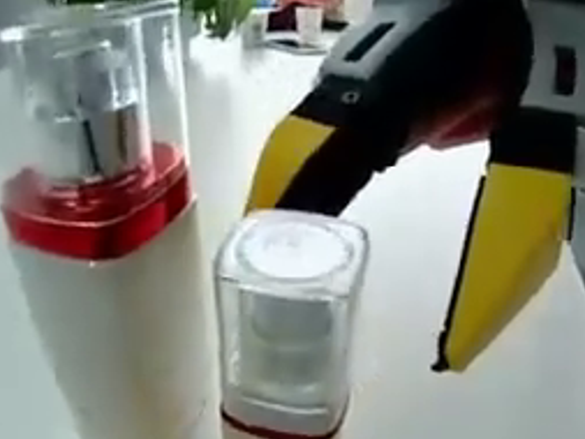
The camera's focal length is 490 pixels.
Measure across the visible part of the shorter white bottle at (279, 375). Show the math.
Real size ≈ 2.8 cm
Endpoints: (220, 375), (350, 375)
Size in the image = 350 - 220 = 130 px
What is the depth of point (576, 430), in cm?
18.7
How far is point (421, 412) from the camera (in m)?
0.21
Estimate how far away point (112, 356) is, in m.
0.11
